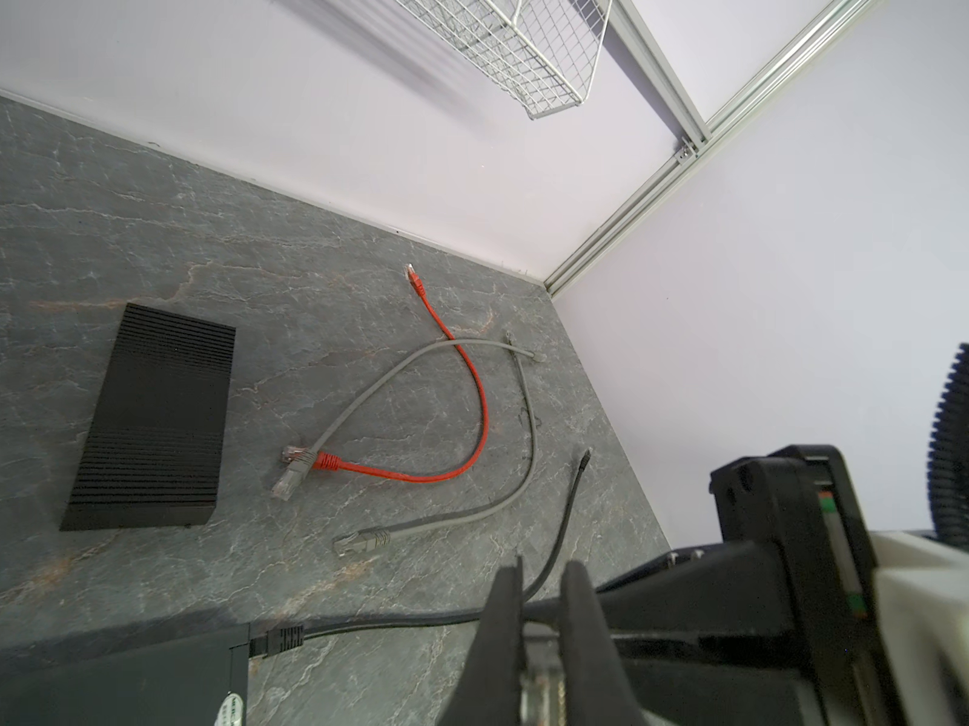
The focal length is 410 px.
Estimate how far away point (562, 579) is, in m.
0.09
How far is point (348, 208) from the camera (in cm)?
55.8
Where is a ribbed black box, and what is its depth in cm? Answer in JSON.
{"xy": [150, 462], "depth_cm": 25.0}
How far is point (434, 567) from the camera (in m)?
0.37
